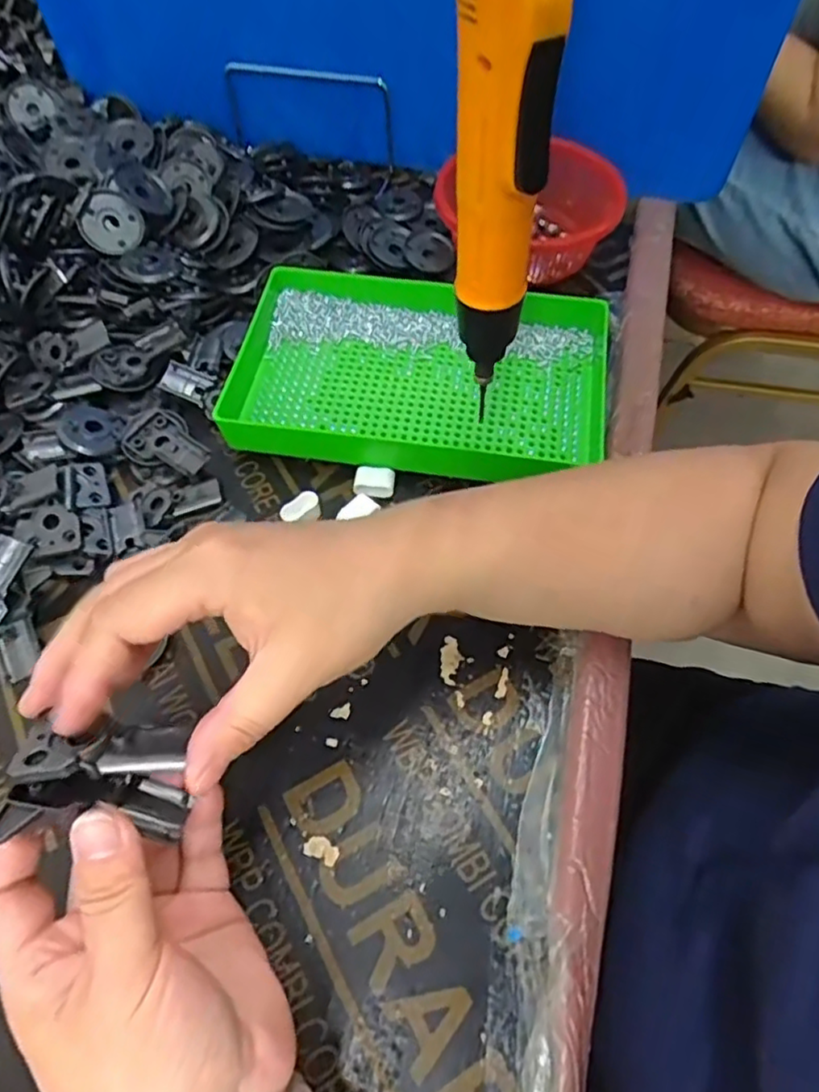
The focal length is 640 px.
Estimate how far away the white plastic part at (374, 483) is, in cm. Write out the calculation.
Edges: (353, 483), (395, 483)
Real size ≈ 2.8 cm
Apparent size = 395 - 353 = 42 px
Depth = focal length · real size / apparent size = 640 · 2.8 / 42 = 42.7 cm
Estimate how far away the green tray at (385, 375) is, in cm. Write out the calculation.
Edges: (235, 360), (606, 399)
Real size ≈ 25.9 cm
Apparent size = √((606 - 235)² + (399 - 360)²) = 373 px
Depth = focal length · real size / apparent size = 640 · 25.9 / 373 = 44.4 cm
